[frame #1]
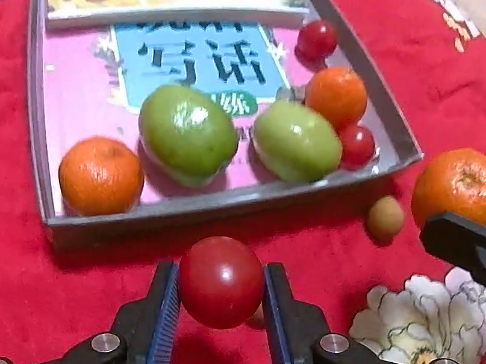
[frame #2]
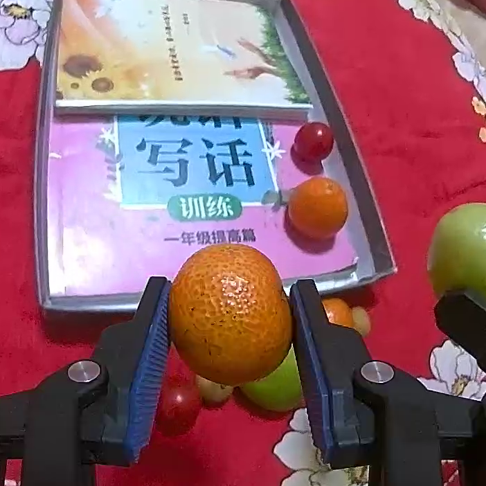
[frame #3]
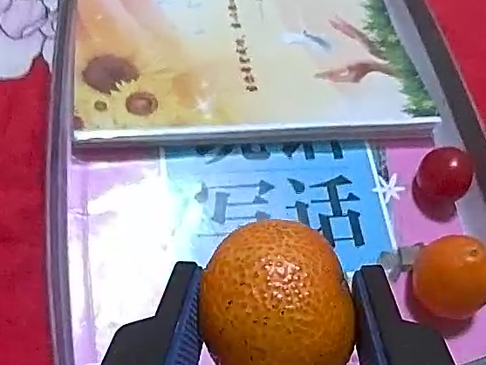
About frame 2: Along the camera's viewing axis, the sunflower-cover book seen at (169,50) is 33.6 cm out.
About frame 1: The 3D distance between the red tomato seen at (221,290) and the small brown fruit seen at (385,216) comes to 15.1 cm.
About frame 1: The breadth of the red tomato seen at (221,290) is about 2.6 cm.
